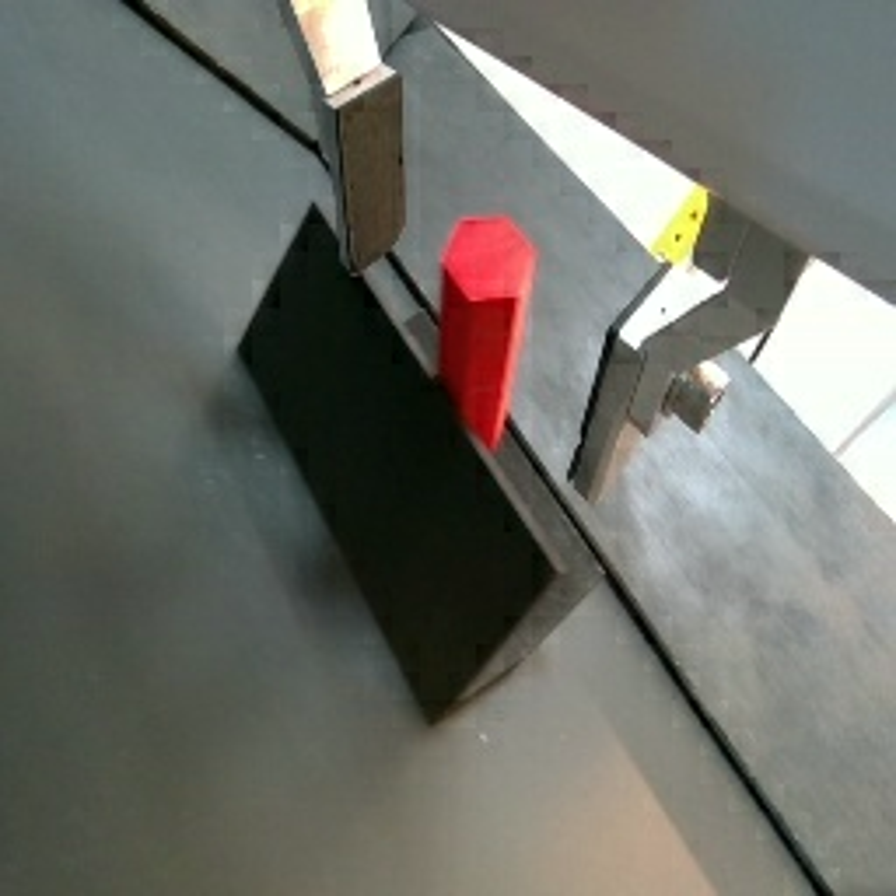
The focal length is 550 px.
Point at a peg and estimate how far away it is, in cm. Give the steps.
Location: (477, 327)
Endpoints: (438, 330), (522, 335)
Size in the image = √((522 - 438)² + (335 - 330)²) = 84 px
True size ≈ 2.1 cm
Depth = focal length × true size / size in the image = 550 × 2.1 / 84 = 13.8 cm
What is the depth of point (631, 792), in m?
0.206
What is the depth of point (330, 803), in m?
0.111
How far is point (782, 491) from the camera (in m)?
0.382
